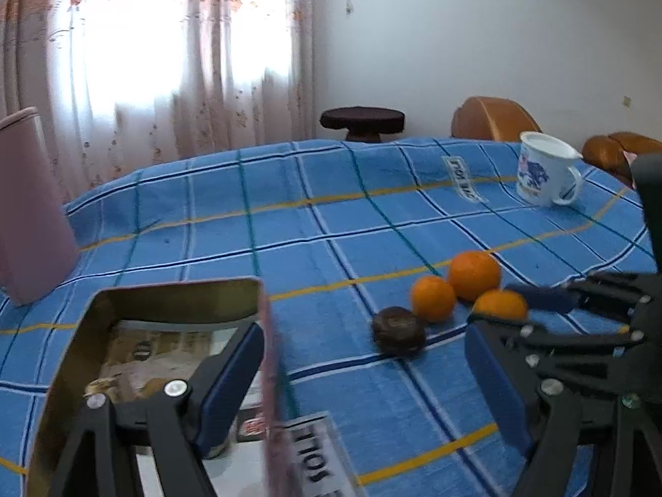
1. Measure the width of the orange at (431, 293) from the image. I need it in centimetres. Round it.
~3 cm.
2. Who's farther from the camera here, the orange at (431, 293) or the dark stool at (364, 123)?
The dark stool.
